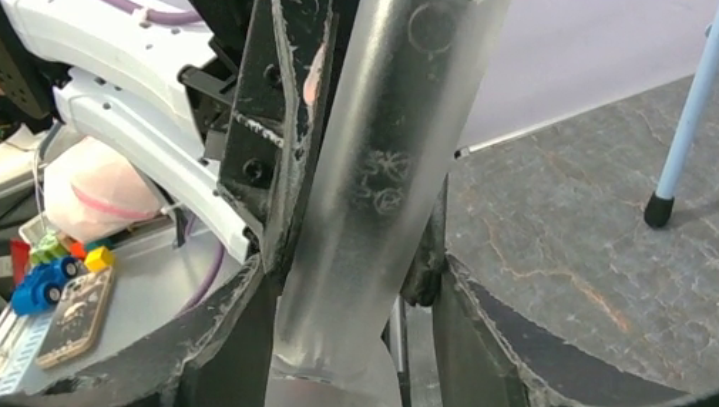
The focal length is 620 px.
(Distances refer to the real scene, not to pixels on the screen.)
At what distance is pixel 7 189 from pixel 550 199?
4.402 feet

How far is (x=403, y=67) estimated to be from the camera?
0.352ft

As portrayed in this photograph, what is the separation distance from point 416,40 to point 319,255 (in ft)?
0.16

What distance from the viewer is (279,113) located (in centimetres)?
18.8

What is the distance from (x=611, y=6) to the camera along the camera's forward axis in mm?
670

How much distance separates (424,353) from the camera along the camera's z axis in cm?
50.0

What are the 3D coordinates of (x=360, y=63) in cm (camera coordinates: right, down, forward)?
(0.0, -2.5, 11.1)

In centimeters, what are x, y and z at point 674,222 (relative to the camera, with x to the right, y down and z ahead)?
(25.5, 1.6, 49.7)

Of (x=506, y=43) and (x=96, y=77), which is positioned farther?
(x=506, y=43)

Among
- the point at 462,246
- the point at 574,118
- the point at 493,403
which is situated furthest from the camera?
the point at 574,118

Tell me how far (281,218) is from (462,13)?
0.06 metres

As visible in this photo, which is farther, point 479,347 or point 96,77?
point 96,77

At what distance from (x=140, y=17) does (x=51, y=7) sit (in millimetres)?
66

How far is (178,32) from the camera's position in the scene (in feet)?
1.19

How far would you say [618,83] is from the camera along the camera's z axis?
0.69 metres

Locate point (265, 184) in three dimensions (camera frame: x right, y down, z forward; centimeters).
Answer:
(-2.9, -0.6, 18.8)

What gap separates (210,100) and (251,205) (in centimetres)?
15.4

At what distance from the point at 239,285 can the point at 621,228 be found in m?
0.46

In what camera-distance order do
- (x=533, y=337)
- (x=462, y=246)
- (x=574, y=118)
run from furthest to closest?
(x=574, y=118)
(x=462, y=246)
(x=533, y=337)

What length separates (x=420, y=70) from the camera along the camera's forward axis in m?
0.11

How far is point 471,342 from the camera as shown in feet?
0.30

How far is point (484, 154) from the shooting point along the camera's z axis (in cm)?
67.9

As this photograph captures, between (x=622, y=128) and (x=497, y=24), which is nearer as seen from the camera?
(x=497, y=24)
